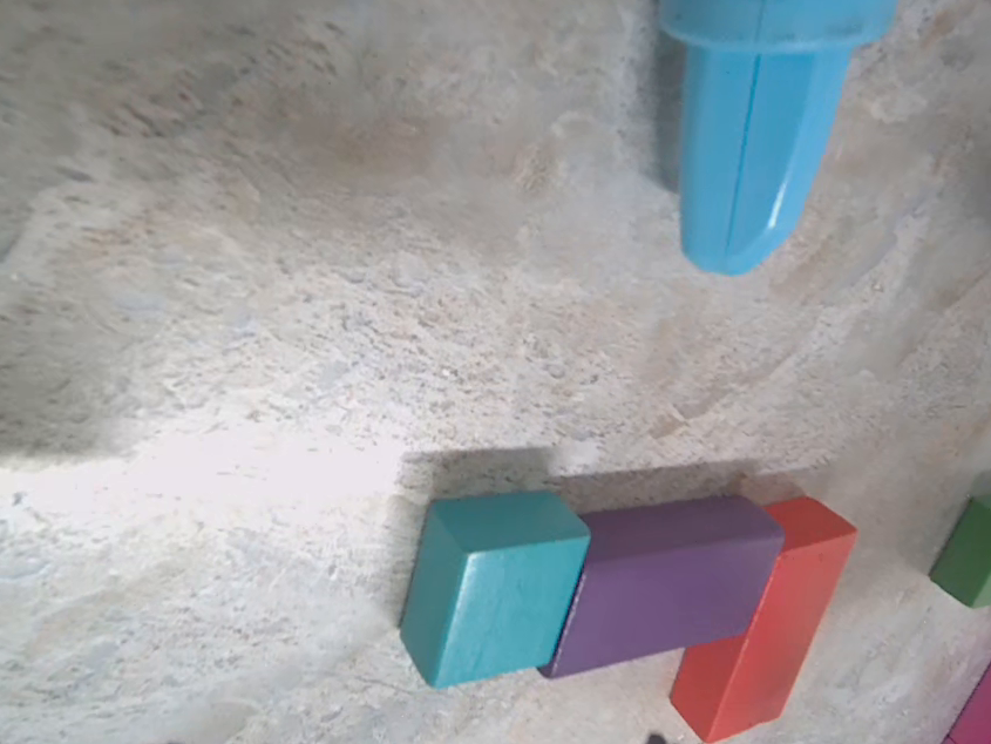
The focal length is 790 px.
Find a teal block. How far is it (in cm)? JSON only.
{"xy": [506, 547], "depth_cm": 14.0}
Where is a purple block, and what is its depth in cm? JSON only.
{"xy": [678, 567], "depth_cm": 16.4}
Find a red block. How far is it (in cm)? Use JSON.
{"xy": [733, 684], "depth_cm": 19.7}
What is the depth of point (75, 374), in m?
0.108
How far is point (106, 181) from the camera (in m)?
0.100
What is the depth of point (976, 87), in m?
0.168
